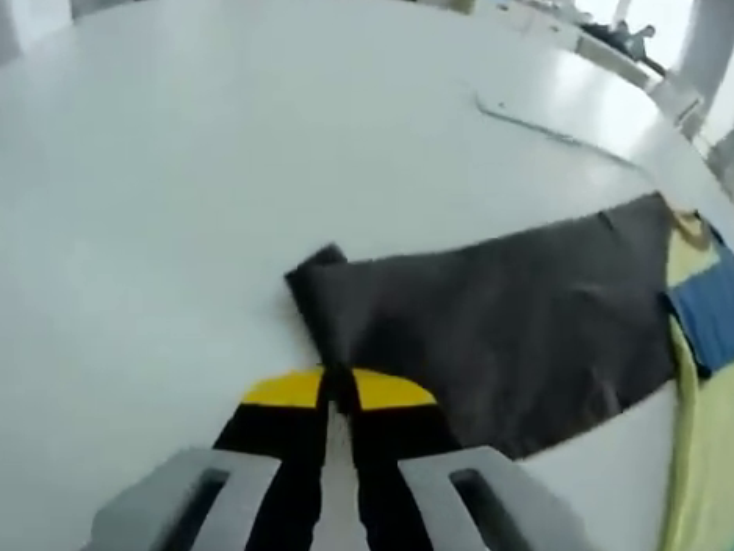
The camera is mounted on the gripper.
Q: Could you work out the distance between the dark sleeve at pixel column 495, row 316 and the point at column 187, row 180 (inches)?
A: ~7.4 inches
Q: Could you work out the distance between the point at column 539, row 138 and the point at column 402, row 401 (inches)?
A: ~11.5 inches
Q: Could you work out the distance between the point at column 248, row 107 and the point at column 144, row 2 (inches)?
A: ~33.9 inches
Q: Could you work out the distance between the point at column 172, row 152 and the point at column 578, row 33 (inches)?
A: ~100.6 inches
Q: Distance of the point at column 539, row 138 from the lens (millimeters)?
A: It's 274 millimeters away.
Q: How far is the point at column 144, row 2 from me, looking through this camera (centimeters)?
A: Maybe 53.0 centimeters.
